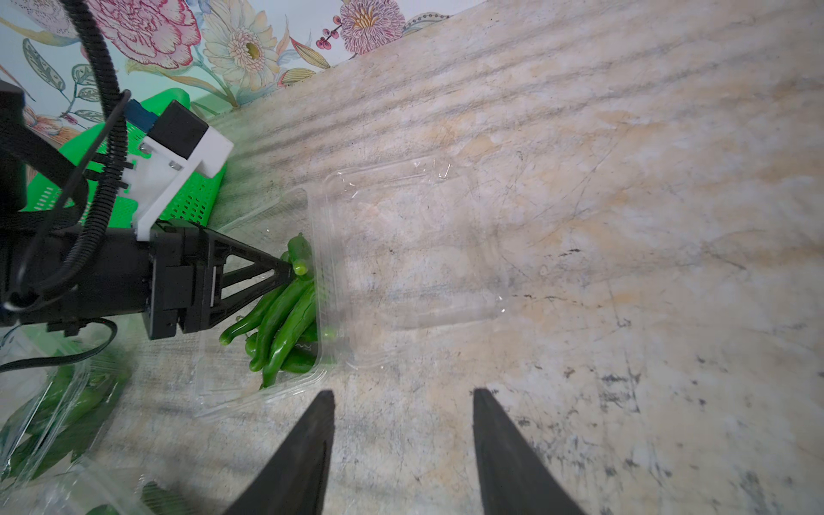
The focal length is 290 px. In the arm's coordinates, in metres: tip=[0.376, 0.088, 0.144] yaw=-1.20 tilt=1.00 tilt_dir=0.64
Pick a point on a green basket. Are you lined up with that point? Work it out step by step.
Green basket: at (190, 206)
Spot straight below the gripper: (474, 410)
Offset right in the picture ~ -0.339 m
Offset up in the picture ~ 0.216 m
Picture right, in the arm's axes = (cos(yaw), sin(yaw)) = (cos(-1.20), sin(-1.20)) = (0.362, -0.932)
Picture up, in the arm's axes = (-sin(yaw), cos(yaw)) = (0.932, 0.362)
Move = offset right * picture right + offset up * picture up = -0.339 * (0.362, -0.932) + 0.216 * (0.932, 0.362) = (0.079, 0.394) m
Target = tip + move = (0.376, 0.088) + (0.079, 0.394) = (0.455, 0.482) m
Length of the move = sqrt(0.079**2 + 0.394**2) = 0.402 m
Lined up (within 0.02 m)? 0.402 >= 0.02, so no
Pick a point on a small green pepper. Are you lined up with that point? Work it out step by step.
Small green pepper: at (301, 317)
Spot straight below the gripper: (474, 410)
Offset right in the picture ~ -0.132 m
Offset up in the picture ~ 0.064 m
Picture right, in the arm's axes = (cos(yaw), sin(yaw)) = (cos(-1.20), sin(-1.20)) = (0.362, -0.932)
Picture up, in the arm's axes = (-sin(yaw), cos(yaw)) = (0.932, 0.362)
Move = offset right * picture right + offset up * picture up = -0.132 * (0.362, -0.932) + 0.064 * (0.932, 0.362) = (0.012, 0.146) m
Target = tip + move = (0.376, 0.088) + (0.012, 0.146) = (0.388, 0.234) m
Length of the move = sqrt(0.012**2 + 0.146**2) = 0.146 m
Lined up (within 0.02 m)? 0.146 >= 0.02, so no
